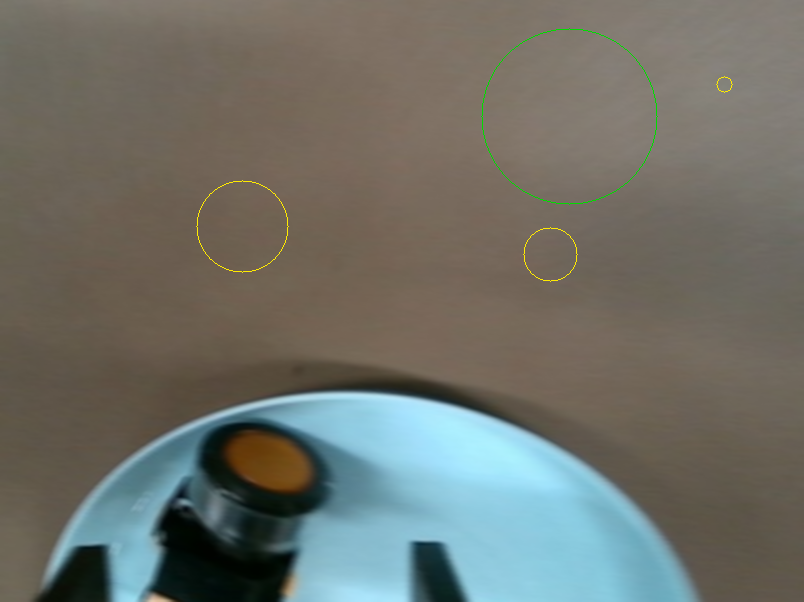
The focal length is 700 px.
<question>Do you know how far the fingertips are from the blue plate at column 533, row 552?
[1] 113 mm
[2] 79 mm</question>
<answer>2</answer>
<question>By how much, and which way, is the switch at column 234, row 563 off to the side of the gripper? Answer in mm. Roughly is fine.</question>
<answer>8 mm left.</answer>
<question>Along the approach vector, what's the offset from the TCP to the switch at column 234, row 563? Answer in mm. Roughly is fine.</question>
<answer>11 mm.</answer>
